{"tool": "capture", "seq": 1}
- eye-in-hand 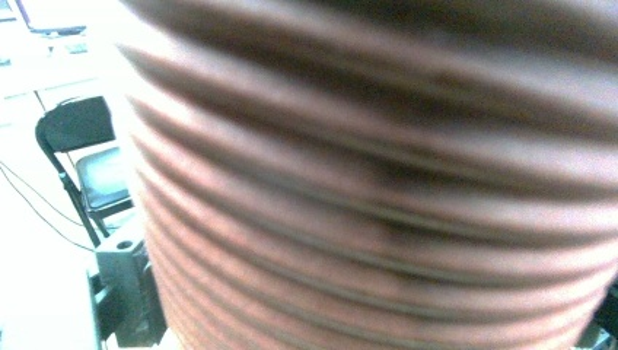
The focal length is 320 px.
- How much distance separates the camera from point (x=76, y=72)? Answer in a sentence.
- It's roughly 1.23 meters from the lens.
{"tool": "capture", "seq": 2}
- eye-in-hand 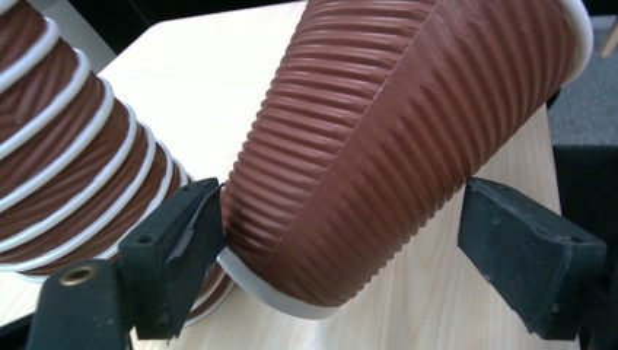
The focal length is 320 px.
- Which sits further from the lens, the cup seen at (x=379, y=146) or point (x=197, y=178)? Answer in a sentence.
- Point (x=197, y=178) is the farther one.
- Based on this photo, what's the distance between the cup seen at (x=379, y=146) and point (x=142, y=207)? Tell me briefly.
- Straight line: 0.12 meters.
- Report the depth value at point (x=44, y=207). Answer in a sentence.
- The depth is 0.12 meters.
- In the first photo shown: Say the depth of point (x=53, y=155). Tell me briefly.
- 0.91 meters.
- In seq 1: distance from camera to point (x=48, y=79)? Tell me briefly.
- Somewhere near 1.17 meters.
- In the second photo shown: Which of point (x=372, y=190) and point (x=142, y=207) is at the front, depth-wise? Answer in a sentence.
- Point (x=372, y=190) sits closer.
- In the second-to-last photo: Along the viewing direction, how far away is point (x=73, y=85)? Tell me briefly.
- Close to 1.24 meters.
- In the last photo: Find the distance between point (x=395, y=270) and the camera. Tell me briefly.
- Around 0.19 meters.
